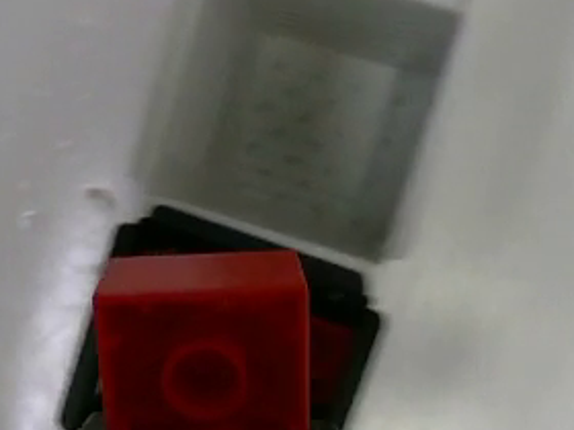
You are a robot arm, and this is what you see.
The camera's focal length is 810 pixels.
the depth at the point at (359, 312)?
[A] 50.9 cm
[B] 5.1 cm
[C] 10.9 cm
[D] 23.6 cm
[D] 23.6 cm
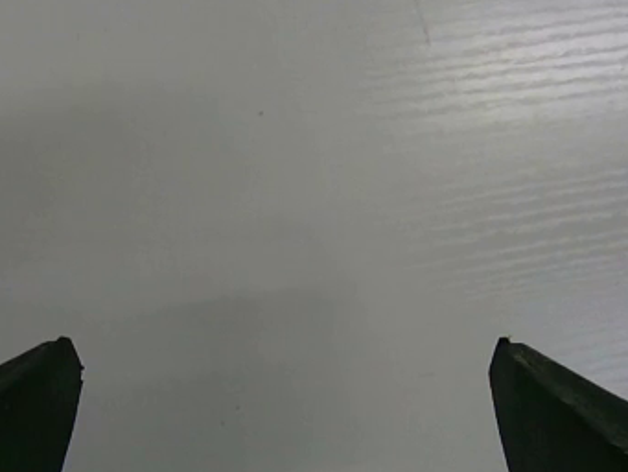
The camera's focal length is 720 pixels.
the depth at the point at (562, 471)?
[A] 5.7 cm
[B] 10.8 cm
[B] 10.8 cm
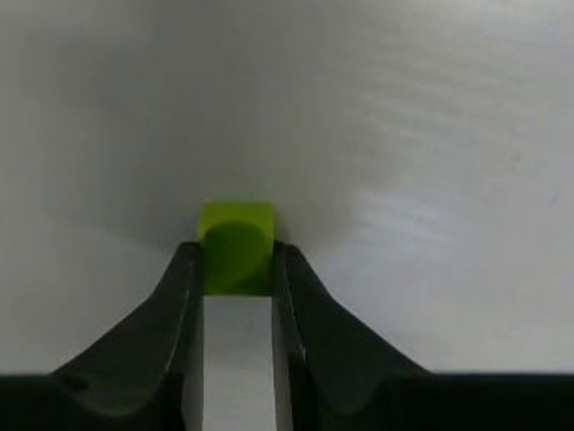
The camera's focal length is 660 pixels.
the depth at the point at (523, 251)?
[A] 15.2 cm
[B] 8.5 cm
[A] 15.2 cm
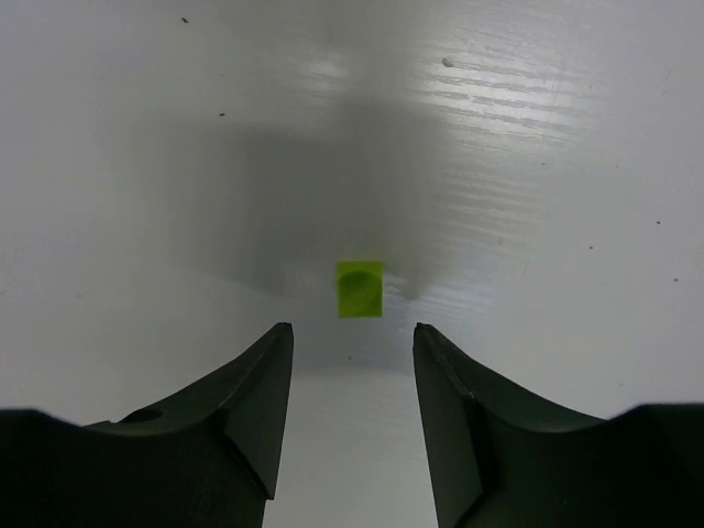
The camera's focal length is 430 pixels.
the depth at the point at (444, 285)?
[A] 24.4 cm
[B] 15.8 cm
[B] 15.8 cm
